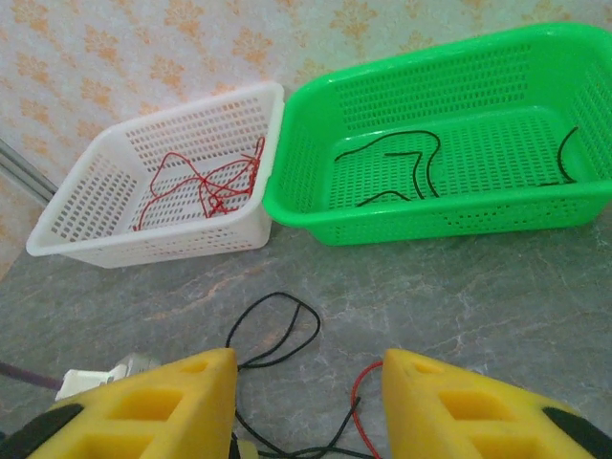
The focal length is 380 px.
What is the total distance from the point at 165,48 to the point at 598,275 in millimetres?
588

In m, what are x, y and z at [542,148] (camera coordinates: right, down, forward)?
(0.278, -0.093, 0.442)

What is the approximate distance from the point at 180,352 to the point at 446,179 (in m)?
0.381

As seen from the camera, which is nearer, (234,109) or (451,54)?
(451,54)

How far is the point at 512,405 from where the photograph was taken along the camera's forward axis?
64 mm

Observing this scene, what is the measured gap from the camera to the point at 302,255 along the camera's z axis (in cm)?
46.6

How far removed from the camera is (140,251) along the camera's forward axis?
490mm

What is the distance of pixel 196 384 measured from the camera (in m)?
0.071

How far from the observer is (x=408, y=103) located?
0.518 m

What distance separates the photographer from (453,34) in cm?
46.3

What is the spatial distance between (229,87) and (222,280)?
0.292 meters

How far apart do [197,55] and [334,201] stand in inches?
11.30

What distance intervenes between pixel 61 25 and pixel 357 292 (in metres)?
0.545

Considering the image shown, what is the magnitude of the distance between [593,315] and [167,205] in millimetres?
571

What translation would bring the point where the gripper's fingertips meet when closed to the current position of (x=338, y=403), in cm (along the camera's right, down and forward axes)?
(2.7, 12.9, 25.3)

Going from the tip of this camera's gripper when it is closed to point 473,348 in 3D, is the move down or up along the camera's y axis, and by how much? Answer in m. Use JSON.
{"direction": "down", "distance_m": 0.076}

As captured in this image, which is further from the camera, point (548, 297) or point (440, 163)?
point (440, 163)

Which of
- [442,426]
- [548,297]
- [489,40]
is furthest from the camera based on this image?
[489,40]

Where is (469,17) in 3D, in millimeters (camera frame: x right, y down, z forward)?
(192, -252, 447)

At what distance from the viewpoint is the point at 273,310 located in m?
0.431

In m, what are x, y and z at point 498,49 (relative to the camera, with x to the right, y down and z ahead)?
(0.230, -0.216, 0.452)

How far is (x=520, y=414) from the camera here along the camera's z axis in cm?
6.2

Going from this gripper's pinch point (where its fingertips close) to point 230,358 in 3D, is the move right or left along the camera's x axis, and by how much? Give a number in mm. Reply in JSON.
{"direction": "left", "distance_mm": 19}

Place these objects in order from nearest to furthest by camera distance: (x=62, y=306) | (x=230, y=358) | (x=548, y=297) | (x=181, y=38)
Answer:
(x=230, y=358) → (x=548, y=297) → (x=181, y=38) → (x=62, y=306)

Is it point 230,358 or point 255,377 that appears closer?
point 230,358

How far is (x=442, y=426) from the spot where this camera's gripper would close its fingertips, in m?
0.041

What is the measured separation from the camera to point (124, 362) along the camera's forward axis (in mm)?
268
